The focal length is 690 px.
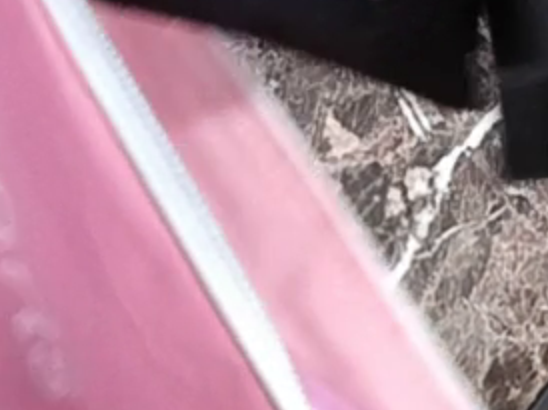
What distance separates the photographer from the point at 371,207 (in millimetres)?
221

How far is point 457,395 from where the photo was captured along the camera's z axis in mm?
223

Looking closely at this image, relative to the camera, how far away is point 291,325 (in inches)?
7.58

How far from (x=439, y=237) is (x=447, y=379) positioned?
0.049 meters

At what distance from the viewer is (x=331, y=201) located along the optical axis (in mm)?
213

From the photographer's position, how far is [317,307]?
0.199 m

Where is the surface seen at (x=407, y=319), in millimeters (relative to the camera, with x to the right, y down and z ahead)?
(43, 37, 219)

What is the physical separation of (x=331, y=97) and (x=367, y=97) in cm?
1.5

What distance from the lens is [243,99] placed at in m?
0.200

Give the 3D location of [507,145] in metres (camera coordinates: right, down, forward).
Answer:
(0.031, -0.008, 0.088)

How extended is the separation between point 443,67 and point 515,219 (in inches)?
6.68

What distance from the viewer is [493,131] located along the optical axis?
25.9 cm

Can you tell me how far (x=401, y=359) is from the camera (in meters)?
0.211

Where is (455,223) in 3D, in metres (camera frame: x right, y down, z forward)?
(0.065, 0.007, 0.240)

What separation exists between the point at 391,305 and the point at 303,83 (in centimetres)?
7.6

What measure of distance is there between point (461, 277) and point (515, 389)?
0.049 metres

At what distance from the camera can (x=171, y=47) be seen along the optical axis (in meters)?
0.189
